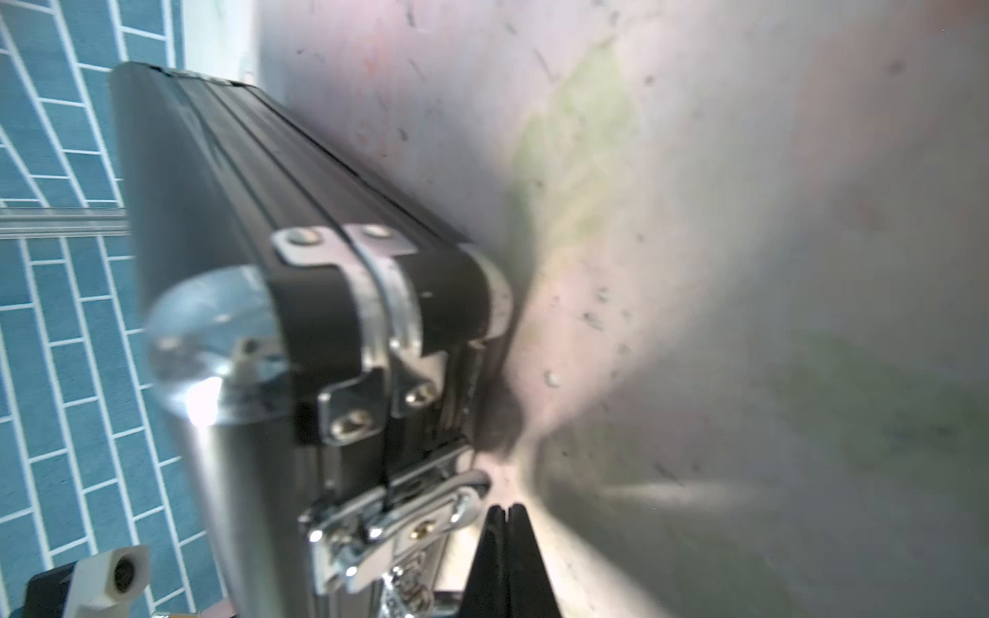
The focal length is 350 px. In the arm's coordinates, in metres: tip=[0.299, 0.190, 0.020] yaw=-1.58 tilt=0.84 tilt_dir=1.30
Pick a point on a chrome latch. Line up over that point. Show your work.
Chrome latch: at (407, 524)
Going straight down, the gripper lands at: (531, 498)
Gap right in the picture ≈ -0.006 m
Gap up in the picture ≈ 0.011 m (measured in the arm's xy plane; from this camera angle, the point appears below the landing spot)
Picture right, in the arm's axes = (cos(yaw), sin(yaw)) = (cos(-1.58), sin(-1.58)) = (-0.009, -1.000)
Picture up, in the arm's axes = (-sin(yaw), cos(yaw)) = (1.000, -0.009)
Move = gap right × picture right + gap up × picture up = -0.006 × (-0.009, -1.000) + 0.011 × (1.000, -0.009) = (0.011, 0.006) m
Target = tip + move = (0.299, 0.190) + (0.011, 0.006) = (0.310, 0.196) m
Distance to move = √(0.011² + 0.006²) = 0.013 m
Lined up before the move (within 0.02 m)? 0.013 < 0.02, so yes
